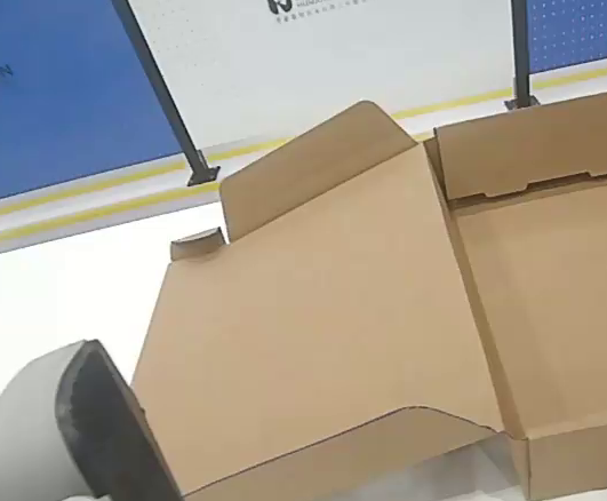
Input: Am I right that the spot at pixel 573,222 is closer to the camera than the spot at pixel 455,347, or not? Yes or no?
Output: No
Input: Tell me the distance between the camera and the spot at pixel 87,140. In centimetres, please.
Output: 272 cm
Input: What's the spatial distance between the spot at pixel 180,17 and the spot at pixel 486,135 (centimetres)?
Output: 217 cm
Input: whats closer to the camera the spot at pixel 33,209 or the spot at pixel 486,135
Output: The spot at pixel 486,135
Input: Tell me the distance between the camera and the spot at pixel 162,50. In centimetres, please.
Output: 248 cm
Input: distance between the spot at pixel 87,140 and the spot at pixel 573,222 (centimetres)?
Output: 261 cm
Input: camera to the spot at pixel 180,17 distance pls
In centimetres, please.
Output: 240 cm
